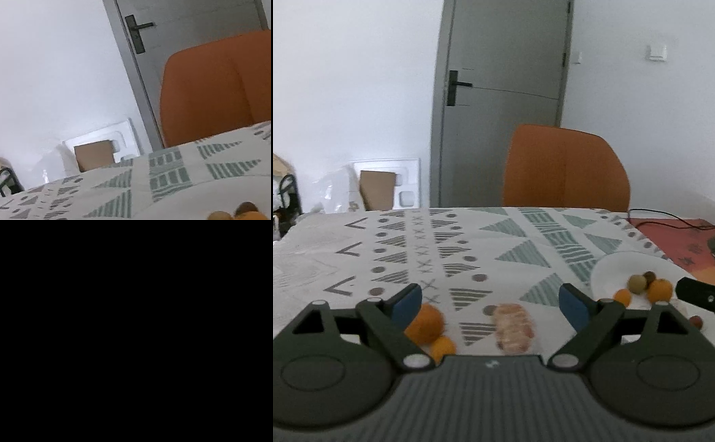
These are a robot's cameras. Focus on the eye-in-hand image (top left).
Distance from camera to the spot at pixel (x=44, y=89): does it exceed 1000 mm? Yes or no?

Yes

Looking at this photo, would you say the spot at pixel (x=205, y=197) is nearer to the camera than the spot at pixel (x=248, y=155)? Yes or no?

Yes

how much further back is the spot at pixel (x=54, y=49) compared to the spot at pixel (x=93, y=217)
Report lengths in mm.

Just about 1338 mm.

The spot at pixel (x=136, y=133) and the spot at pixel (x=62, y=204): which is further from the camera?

It's the spot at pixel (x=136, y=133).

